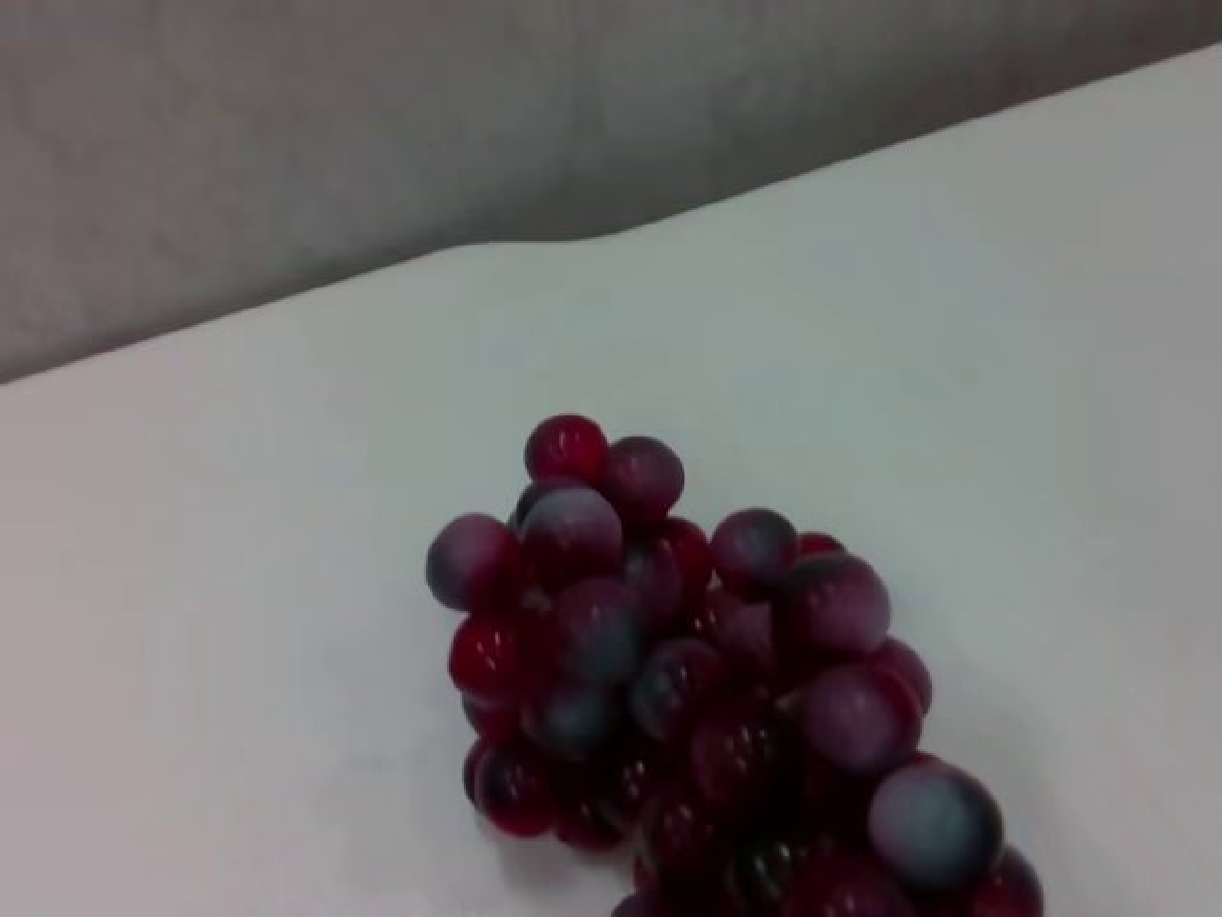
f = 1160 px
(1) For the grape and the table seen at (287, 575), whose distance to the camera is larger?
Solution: The table is the farther one.
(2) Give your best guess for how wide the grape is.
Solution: About 0.5 in, judging by the image.
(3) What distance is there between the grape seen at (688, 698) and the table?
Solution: Straight line: 5.4 in.
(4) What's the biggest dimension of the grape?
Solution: Roughly 0.7 in at its longest.
